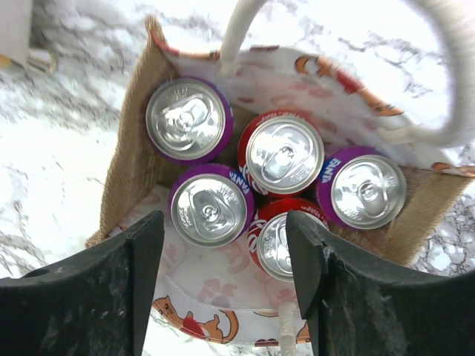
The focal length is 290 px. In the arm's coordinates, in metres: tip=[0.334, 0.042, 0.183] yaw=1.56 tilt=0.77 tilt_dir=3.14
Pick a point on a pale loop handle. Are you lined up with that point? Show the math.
Pale loop handle: at (453, 16)
Going straight down, the gripper lands at: (228, 196)
Offset right in the image ~ 0.054 m
Offset up in the image ~ 0.063 m
Image right, in the arm's axes = (cos(yaw), sin(yaw)) = (cos(1.56), sin(1.56)) = (0.011, 1.000)
Image up, in the arm's axes = (-sin(yaw), cos(yaw)) = (-1.000, 0.011)
Move = offset right * image right + offset up * image up = 0.054 * (0.011, 1.000) + 0.063 * (-1.000, 0.011) = (-0.062, 0.055) m
New position = tip + move = (0.334, 0.042) + (-0.062, 0.055) = (0.272, 0.097) m
Distance to move = sqrt((-0.062)**2 + 0.055**2) = 0.083 m
Lined up (within 0.02 m)? 0.083 >= 0.02, so no
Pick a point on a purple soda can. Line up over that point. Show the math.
Purple soda can: at (211, 199)
Going straight down, the gripper lands at: (228, 196)
Offset right in the image ~ -0.011 m
Offset up in the image ~ -0.002 m
Image right, in the arm's axes = (cos(yaw), sin(yaw)) = (cos(1.56), sin(1.56)) = (0.011, 1.000)
Image up, in the arm's axes = (-sin(yaw), cos(yaw)) = (-1.000, 0.011)
Move = offset right * image right + offset up * image up = -0.011 * (0.011, 1.000) + (-0.002) * (-1.000, 0.011) = (0.002, -0.011) m
New position = tip + move = (0.334, 0.042) + (0.002, -0.011) = (0.336, 0.031) m
Distance to move = sqrt(0.002**2 + (-0.011)**2) = 0.011 m
Lined up already (within 0.02 m)? 0.011 < 0.02, so yes
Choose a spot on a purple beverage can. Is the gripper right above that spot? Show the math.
Purple beverage can: at (361, 187)
Going straight down, the gripper lands at: (228, 196)
Offset right in the image ~ 0.096 m
Offset up in the image ~ 0.005 m
Image right, in the arm's axes = (cos(yaw), sin(yaw)) = (cos(1.56), sin(1.56)) = (0.011, 1.000)
Image up, in the arm's axes = (-sin(yaw), cos(yaw)) = (-1.000, 0.011)
Move = offset right * image right + offset up * image up = 0.096 * (0.011, 1.000) + 0.005 * (-1.000, 0.011) = (-0.004, 0.096) m
New position = tip + move = (0.334, 0.042) + (-0.004, 0.096) = (0.330, 0.138) m
Distance to move = sqrt((-0.004)**2 + 0.096**2) = 0.096 m
Lined up (within 0.02 m)? 0.096 >= 0.02, so no
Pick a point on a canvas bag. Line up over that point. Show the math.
Canvas bag: at (190, 289)
Going straight down, the gripper lands at: (228, 196)
Offset right in the image ~ -0.030 m
Offset up in the image ~ -0.075 m
Image right, in the arm's axes = (cos(yaw), sin(yaw)) = (cos(1.56), sin(1.56)) = (0.011, 1.000)
Image up, in the arm's axes = (-sin(yaw), cos(yaw)) = (-1.000, 0.011)
Move = offset right * image right + offset up * image up = -0.030 * (0.011, 1.000) + (-0.075) * (-1.000, 0.011) = (0.075, -0.031) m
New position = tip + move = (0.334, 0.042) + (0.075, -0.031) = (0.409, 0.011) m
Distance to move = sqrt(0.075**2 + (-0.031)**2) = 0.081 m
Lined up already (within 0.02 m)? 0.081 >= 0.02, so no
